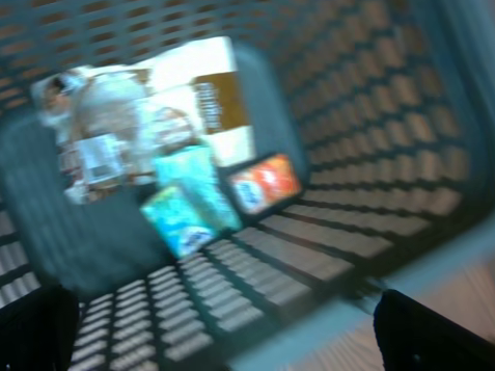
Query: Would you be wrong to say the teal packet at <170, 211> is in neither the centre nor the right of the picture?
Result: no
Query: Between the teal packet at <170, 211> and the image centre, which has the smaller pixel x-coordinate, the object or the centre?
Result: the object
